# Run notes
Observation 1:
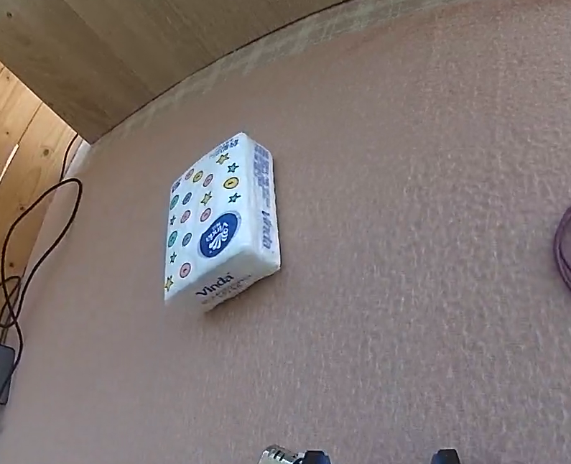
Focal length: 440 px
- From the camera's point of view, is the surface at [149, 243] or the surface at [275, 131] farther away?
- The surface at [149, 243]
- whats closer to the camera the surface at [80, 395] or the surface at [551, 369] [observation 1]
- The surface at [551, 369]
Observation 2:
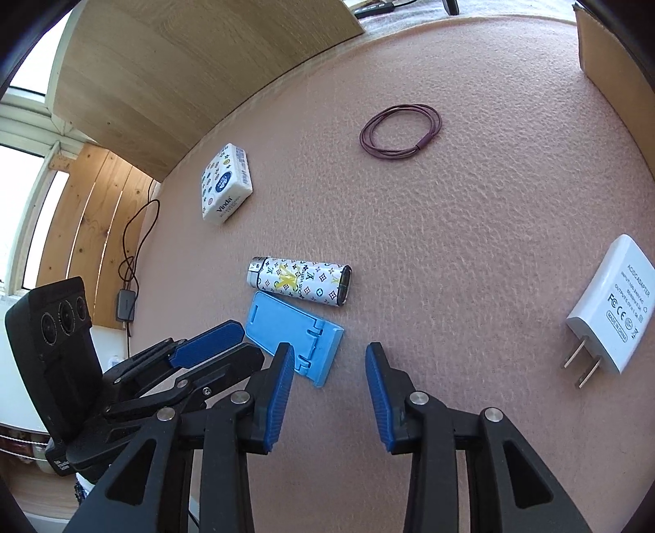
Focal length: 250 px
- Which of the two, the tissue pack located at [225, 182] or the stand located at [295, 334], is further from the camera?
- The tissue pack
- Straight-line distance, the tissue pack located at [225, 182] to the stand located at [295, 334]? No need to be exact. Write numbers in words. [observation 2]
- Fifteen centimetres
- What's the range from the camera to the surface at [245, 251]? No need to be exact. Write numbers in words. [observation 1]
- Eighteen centimetres
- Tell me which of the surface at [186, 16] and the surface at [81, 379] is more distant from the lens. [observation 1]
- The surface at [186, 16]
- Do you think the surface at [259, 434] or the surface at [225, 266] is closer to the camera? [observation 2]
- The surface at [259, 434]
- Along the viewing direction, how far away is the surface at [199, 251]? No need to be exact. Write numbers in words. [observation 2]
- Twenty-six centimetres
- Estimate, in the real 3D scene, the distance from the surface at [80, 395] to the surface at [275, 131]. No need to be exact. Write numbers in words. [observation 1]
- Twenty-two centimetres
